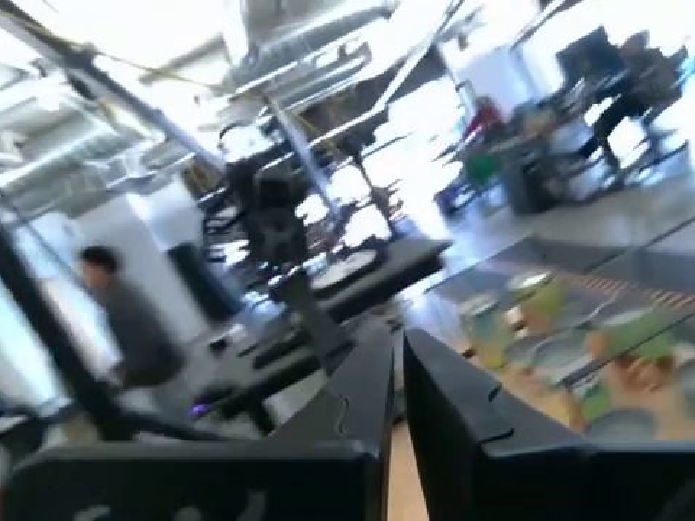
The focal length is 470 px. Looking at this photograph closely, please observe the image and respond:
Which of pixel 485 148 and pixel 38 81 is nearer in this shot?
pixel 38 81

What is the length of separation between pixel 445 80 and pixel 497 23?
2.216ft

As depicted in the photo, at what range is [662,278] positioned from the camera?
237.0 centimetres

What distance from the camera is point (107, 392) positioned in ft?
2.333

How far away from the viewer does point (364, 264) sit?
128.1cm

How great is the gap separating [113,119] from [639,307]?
4.268 m

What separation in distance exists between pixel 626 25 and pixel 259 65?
9.659ft

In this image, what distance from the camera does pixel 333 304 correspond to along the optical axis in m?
1.181

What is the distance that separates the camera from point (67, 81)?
3.377 meters

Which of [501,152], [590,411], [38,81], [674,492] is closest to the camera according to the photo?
[674,492]

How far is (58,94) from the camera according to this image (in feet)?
11.427

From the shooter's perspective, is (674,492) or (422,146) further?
(422,146)

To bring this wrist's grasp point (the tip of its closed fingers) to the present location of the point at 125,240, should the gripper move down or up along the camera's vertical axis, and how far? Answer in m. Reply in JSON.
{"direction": "up", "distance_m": 0.178}

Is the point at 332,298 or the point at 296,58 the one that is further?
the point at 296,58

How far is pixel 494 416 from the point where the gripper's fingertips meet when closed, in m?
0.045

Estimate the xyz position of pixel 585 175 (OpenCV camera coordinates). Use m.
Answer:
(2.004, -0.712, 3.919)

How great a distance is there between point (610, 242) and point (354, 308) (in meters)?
2.505

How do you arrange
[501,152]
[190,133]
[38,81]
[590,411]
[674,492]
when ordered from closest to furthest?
1. [674,492]
2. [590,411]
3. [38,81]
4. [190,133]
5. [501,152]

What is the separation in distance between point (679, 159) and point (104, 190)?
452.7 centimetres

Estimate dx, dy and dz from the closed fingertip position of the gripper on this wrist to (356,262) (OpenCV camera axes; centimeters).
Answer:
(1.4, -1.3, 120.5)

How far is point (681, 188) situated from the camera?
10.623 ft

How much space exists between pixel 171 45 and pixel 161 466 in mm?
3979

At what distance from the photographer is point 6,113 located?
11.327 feet

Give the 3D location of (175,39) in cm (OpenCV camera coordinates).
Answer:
(-124.5, -160.4, 344.2)

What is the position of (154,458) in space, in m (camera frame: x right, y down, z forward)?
(-0.014, 0.015, 0.035)

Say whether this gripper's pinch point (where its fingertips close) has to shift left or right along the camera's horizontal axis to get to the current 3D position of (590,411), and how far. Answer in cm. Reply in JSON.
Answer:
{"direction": "right", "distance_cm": 22.9}

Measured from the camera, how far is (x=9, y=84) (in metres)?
3.123
